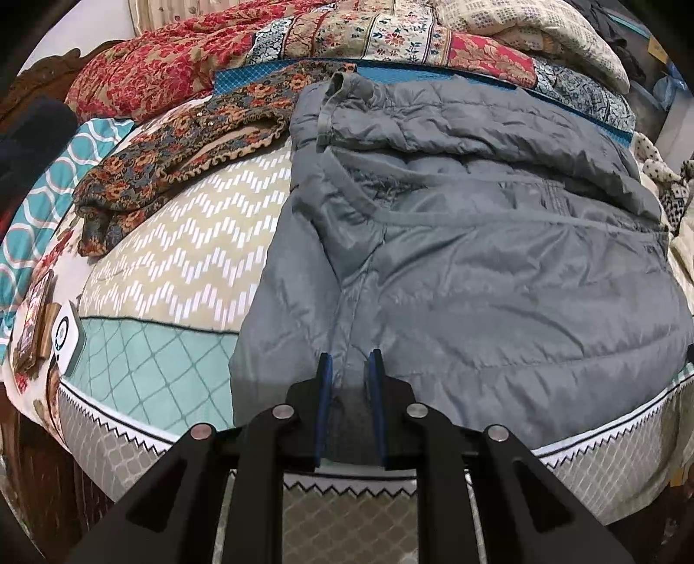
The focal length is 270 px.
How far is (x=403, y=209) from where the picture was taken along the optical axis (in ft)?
0.57

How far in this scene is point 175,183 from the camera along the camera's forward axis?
0.25 m

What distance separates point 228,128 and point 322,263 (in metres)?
0.27

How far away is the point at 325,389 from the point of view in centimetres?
9.1

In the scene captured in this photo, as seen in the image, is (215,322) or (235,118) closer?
(215,322)

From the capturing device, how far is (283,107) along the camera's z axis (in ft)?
0.91

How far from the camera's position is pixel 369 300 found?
156mm

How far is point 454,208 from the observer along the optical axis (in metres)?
0.17

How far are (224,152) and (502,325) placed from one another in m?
0.31

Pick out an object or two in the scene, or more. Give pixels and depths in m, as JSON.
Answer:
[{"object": "large grey puffer jacket", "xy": [476, 260], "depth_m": 0.150}, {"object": "bed", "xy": [173, 260], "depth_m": 0.197}, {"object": "floral knit garment", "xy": [182, 143], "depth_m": 0.275}]

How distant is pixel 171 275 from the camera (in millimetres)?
189

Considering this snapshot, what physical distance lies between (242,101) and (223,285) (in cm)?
31.6

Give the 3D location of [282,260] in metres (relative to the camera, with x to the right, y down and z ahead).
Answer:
(-0.039, -0.021, 0.156)

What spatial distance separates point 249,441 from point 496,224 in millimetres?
182

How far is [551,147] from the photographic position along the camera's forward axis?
0.16m

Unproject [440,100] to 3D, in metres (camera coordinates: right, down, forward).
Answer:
(0.097, -0.203, 0.213)

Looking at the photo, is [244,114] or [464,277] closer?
[464,277]

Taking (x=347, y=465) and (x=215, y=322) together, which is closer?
(x=347, y=465)
